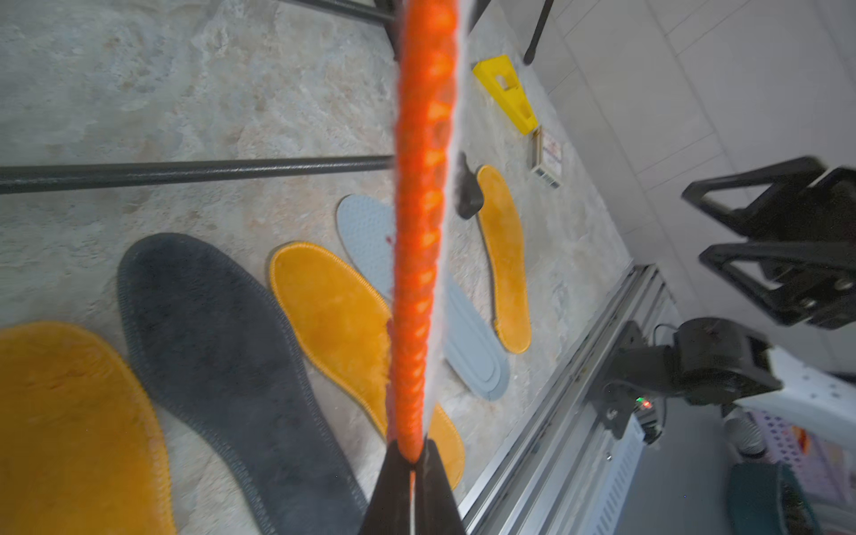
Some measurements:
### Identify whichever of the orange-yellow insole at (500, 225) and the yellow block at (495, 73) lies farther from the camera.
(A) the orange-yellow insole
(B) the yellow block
(B)

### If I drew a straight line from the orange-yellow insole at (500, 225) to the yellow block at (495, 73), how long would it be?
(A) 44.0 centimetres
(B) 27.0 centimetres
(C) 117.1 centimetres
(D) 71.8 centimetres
(B)

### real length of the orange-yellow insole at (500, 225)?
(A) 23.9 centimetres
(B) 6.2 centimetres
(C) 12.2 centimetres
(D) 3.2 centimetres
(A)

